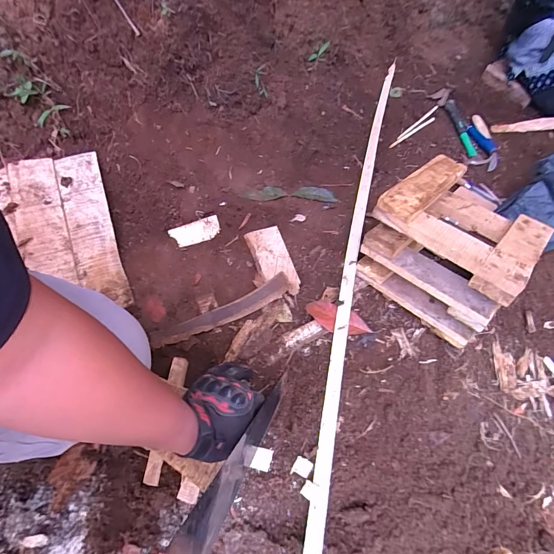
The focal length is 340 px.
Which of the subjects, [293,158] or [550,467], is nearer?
[550,467]

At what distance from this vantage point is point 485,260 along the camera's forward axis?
1.652ft

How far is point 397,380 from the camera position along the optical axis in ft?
1.928

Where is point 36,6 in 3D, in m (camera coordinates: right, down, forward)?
(-0.499, -0.561, 0.701)

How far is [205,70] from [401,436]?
891 millimetres

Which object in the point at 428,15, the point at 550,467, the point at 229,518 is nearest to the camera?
the point at 229,518

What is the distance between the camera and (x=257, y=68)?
2.801ft

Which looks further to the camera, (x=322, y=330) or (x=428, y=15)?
(x=428, y=15)

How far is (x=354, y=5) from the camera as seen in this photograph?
0.949 meters

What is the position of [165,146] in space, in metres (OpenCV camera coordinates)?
(-0.267, -0.311, 0.806)

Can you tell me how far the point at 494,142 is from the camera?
3.080 feet

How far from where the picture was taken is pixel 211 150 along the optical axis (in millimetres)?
829

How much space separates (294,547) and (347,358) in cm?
28.7

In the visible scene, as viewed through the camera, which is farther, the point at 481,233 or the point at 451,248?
the point at 481,233

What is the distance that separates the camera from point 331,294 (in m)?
0.689

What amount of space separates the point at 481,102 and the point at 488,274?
0.854 metres

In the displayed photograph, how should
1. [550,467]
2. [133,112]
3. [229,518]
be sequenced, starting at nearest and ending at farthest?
[229,518] < [550,467] < [133,112]

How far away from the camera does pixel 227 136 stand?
838mm

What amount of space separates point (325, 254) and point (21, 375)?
59.6 centimetres

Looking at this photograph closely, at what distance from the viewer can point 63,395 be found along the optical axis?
25.3 cm

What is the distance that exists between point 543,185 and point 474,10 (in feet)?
2.662

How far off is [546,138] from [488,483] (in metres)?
0.969

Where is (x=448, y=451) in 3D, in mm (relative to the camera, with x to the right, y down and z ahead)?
(274, 279, 541)
